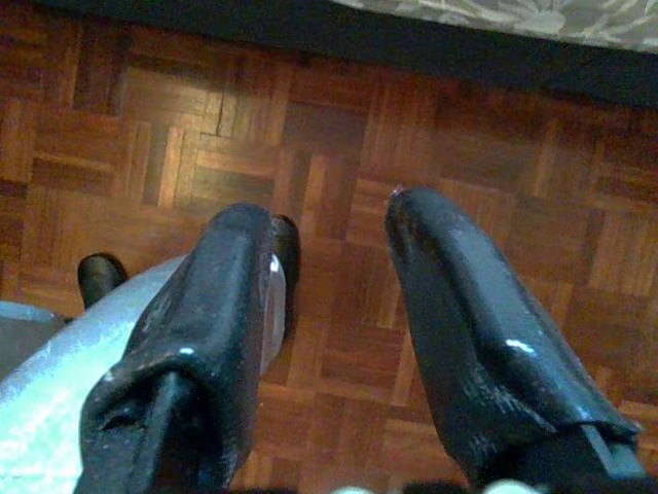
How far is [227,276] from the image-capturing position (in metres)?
0.065

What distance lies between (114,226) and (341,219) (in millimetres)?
363

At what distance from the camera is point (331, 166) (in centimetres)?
66.0

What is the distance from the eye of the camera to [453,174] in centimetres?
66.9

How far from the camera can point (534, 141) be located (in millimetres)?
666

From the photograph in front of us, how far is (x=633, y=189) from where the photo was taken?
68.4cm

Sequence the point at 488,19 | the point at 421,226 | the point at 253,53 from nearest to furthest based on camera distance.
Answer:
the point at 421,226 < the point at 488,19 < the point at 253,53

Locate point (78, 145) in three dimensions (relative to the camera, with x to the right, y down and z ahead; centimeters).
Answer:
(-39.0, -15.3, 65.4)

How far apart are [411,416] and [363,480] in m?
0.147

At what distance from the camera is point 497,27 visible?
41.5cm

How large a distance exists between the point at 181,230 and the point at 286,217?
169 mm

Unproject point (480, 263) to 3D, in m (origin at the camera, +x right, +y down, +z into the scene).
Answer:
(0.024, 0.003, 0.065)

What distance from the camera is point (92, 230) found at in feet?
2.178

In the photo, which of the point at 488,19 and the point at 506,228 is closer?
the point at 488,19

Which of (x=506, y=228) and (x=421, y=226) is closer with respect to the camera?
(x=421, y=226)

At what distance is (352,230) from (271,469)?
447mm

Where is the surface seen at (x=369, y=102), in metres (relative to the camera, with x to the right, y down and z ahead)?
(0.067, -0.218, 0.647)

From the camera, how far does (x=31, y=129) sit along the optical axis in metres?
0.648

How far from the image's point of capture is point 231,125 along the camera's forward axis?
65.1 cm

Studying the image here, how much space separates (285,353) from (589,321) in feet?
1.738

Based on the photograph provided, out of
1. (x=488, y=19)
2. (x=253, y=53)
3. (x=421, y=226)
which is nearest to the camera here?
(x=421, y=226)

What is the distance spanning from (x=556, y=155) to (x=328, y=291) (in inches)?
17.07

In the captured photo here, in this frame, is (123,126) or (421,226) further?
(123,126)
